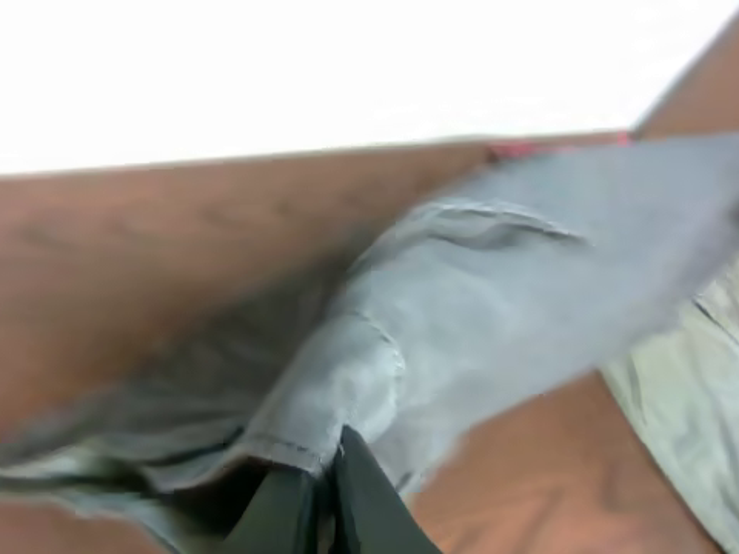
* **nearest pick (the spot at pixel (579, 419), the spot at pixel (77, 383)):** The spot at pixel (77, 383).
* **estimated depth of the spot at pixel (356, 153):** 30 in.
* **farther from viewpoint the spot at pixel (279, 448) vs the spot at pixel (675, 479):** The spot at pixel (675, 479).
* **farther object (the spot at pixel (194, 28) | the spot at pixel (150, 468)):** The spot at pixel (194, 28).
